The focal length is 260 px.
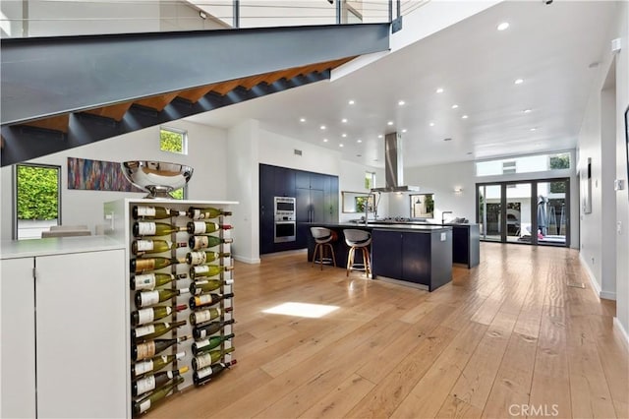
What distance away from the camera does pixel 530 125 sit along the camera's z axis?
20.1 ft

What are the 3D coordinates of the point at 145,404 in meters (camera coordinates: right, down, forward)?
(-0.96, 1.11, 1.49)

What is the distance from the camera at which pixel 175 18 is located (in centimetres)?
338

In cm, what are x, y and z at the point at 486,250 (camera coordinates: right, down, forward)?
(521, 124, 791)

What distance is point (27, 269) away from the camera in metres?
1.14

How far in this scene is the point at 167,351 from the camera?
5.58 ft

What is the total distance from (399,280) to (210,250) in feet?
10.3

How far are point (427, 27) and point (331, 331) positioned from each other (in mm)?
3524

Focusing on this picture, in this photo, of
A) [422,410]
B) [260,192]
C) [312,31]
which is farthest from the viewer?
[260,192]

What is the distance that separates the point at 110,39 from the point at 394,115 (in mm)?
5023

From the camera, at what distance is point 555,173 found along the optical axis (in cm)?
870

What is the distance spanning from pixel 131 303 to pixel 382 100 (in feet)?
15.6

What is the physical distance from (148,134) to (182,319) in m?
5.12

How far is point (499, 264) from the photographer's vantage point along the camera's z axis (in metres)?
5.77

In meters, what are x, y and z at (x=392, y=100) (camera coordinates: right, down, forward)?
(1.43, -1.99, 4.78)

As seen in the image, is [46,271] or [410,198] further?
[410,198]

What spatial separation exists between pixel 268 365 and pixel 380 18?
475 centimetres

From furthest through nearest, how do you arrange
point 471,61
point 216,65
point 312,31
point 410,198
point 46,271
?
point 410,198, point 471,61, point 312,31, point 216,65, point 46,271

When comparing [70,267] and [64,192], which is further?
[64,192]

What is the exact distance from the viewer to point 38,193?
440 cm

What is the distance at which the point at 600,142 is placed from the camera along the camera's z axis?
3.54m

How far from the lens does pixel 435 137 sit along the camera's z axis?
7.16 meters

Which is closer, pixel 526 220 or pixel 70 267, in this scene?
pixel 70 267
